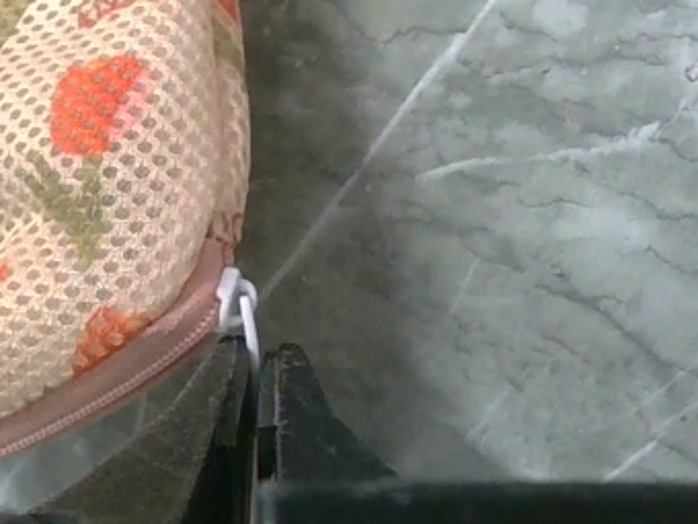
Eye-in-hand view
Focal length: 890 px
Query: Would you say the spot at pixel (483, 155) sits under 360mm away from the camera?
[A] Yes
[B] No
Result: A
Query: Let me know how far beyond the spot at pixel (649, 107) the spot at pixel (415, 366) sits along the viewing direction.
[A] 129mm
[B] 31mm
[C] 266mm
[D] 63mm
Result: B
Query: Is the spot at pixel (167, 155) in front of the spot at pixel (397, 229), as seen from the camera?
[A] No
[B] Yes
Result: B
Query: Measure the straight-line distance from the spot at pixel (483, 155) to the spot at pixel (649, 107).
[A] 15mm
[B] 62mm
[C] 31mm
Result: C
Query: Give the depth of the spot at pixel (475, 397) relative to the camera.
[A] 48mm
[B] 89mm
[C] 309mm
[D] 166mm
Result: D
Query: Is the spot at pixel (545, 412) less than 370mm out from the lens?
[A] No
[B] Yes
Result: B
